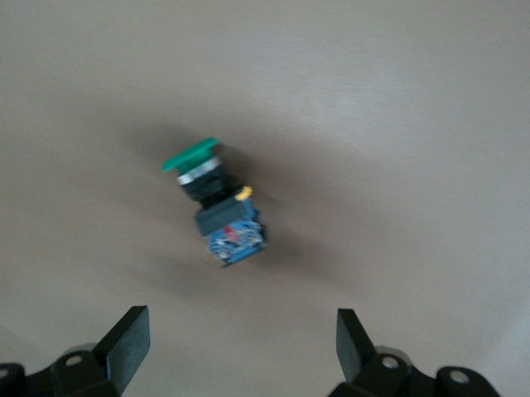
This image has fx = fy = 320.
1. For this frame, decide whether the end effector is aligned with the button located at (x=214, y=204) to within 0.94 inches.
No.
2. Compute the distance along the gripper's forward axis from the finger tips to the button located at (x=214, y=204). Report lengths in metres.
Roughly 0.043 metres.
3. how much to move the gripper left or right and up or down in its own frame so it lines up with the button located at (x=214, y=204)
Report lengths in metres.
0.022 metres to the left / 0.052 metres up.
